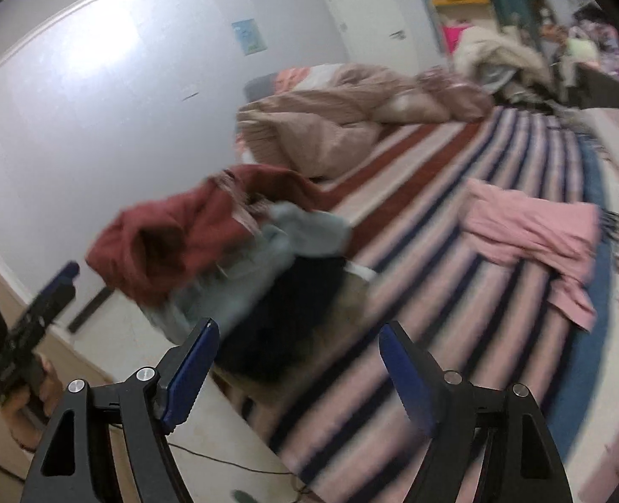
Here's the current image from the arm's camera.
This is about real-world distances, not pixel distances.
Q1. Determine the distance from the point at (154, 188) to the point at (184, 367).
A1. 226.3 centimeters

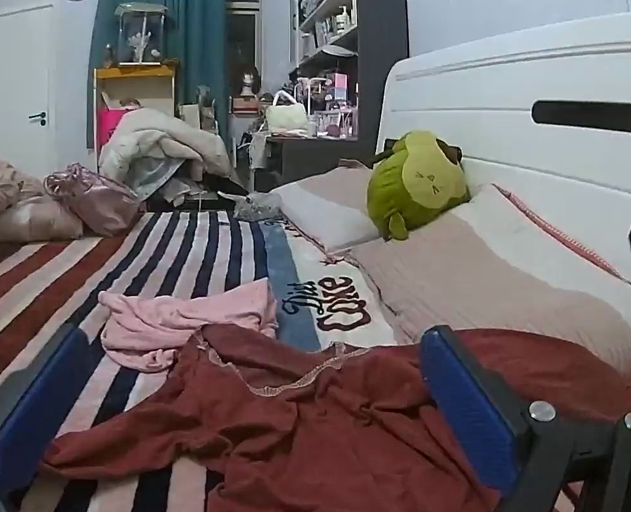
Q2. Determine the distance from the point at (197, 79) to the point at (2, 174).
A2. 206.8 centimeters

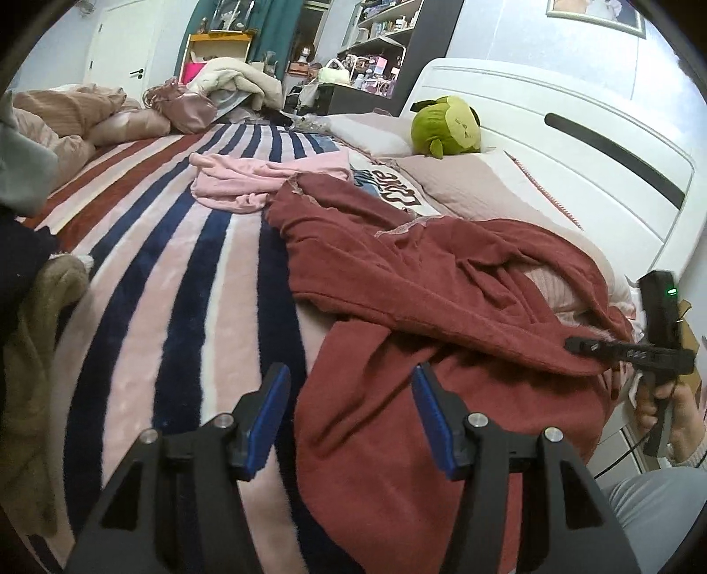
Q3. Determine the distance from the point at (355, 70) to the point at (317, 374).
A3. 231.7 centimeters

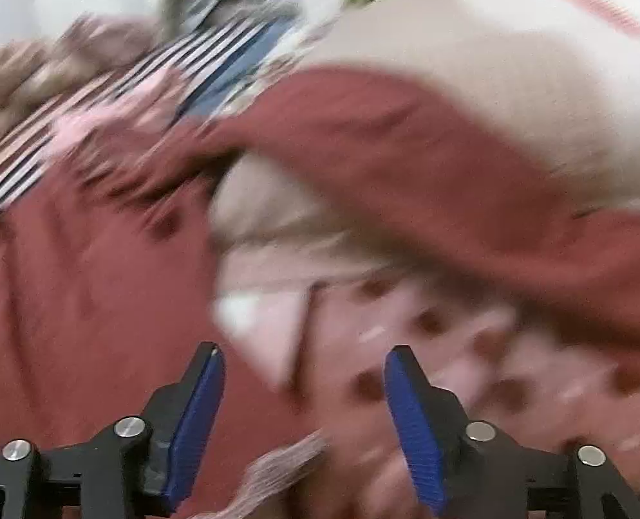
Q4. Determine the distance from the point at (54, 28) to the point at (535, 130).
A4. 392.2 centimeters

